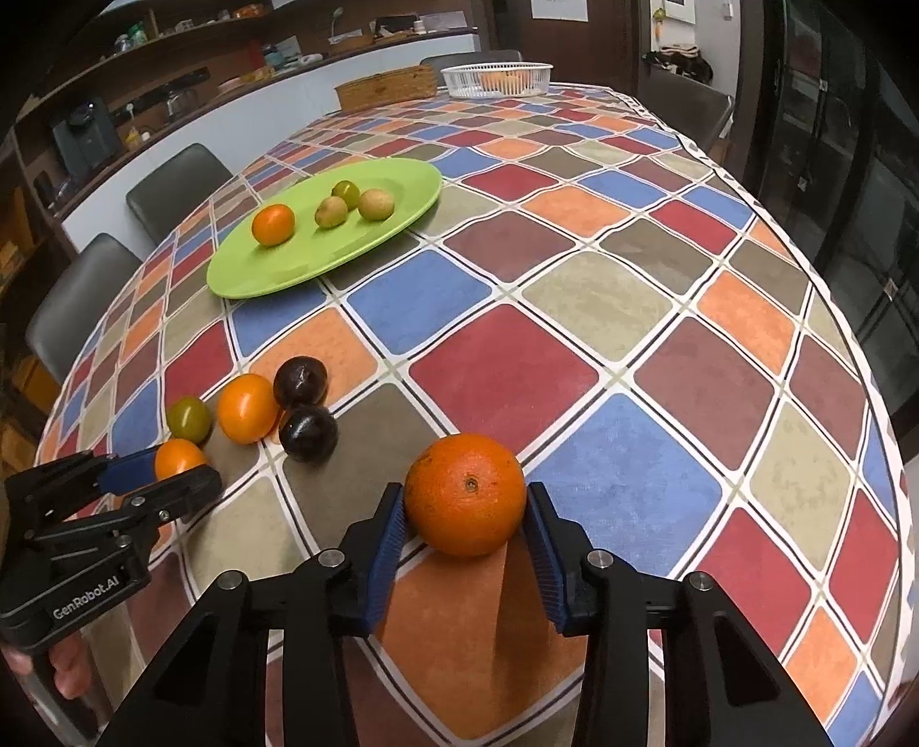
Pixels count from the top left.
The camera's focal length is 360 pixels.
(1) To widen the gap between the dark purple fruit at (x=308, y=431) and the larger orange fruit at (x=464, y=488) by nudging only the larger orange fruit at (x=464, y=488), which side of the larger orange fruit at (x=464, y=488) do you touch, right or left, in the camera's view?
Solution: left
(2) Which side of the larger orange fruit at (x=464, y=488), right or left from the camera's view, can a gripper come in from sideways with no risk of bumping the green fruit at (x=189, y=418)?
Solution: right
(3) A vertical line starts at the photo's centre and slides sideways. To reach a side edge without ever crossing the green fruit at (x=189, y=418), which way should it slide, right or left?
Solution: right
